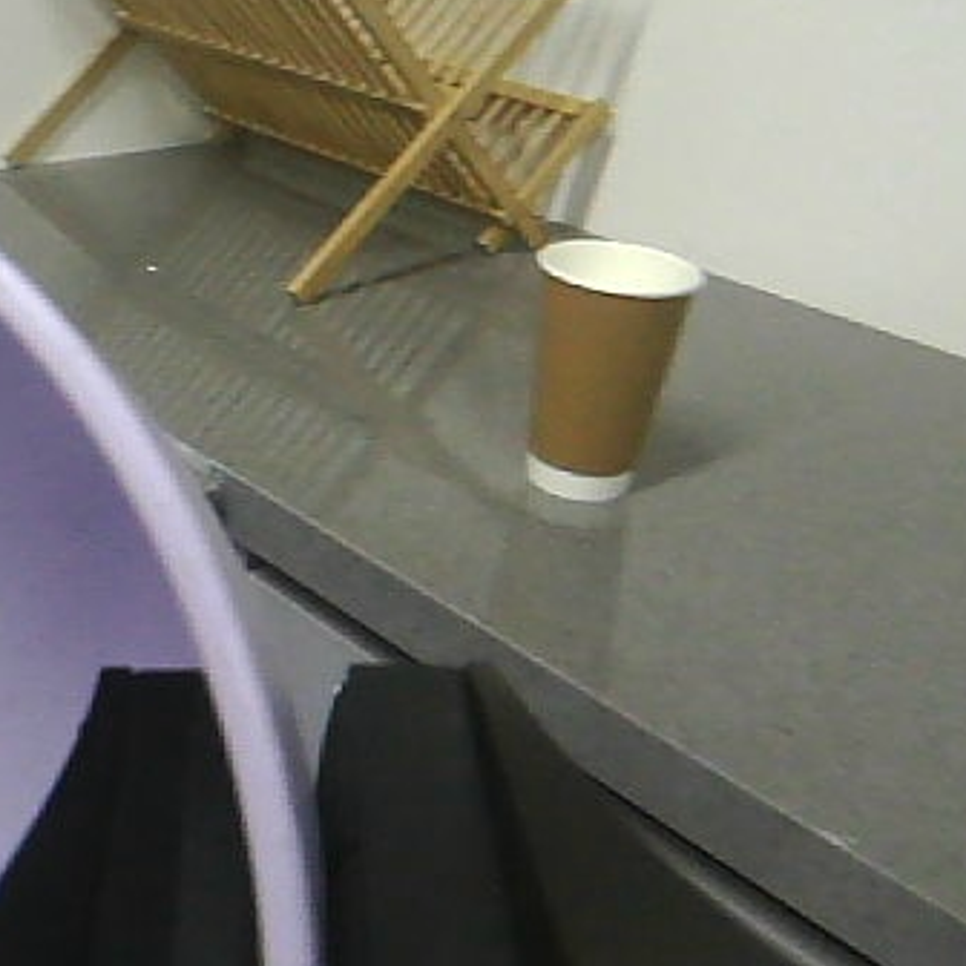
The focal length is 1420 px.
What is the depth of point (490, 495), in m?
0.810
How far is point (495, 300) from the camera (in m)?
1.124
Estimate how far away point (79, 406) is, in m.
0.095
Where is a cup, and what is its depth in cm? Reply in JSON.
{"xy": [619, 294], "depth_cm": 75.0}
